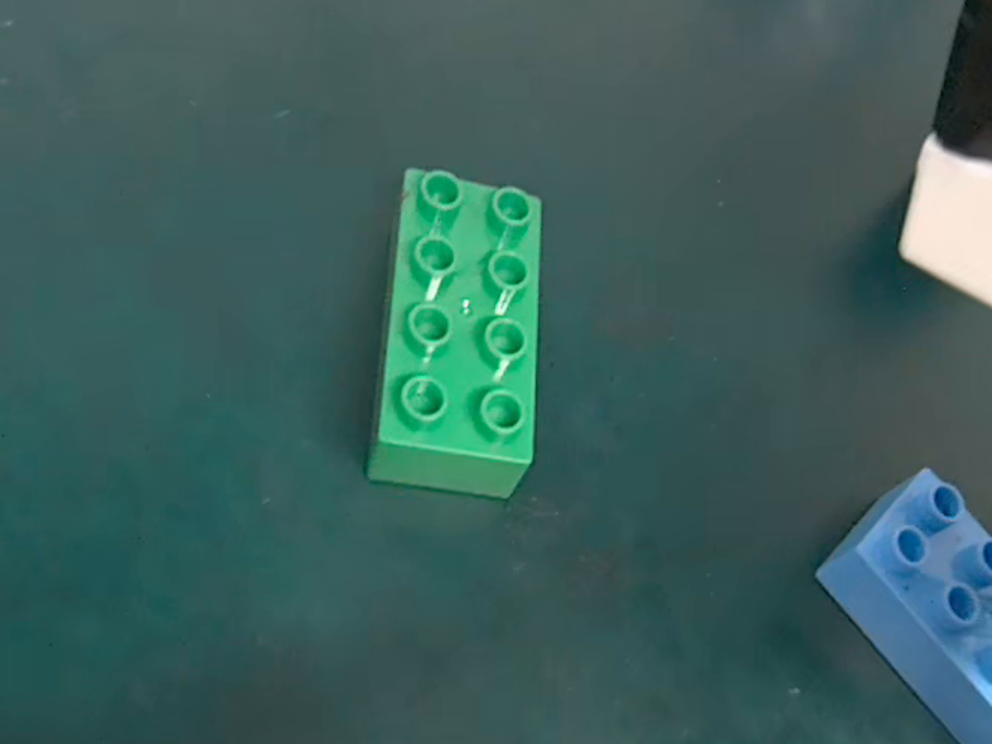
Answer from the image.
From this photo, how wide is the long green plastic brick seen at x=454, y=436?

31 mm.

Need to know how long the long green plastic brick seen at x=454, y=436 is before moving on.

66 mm.

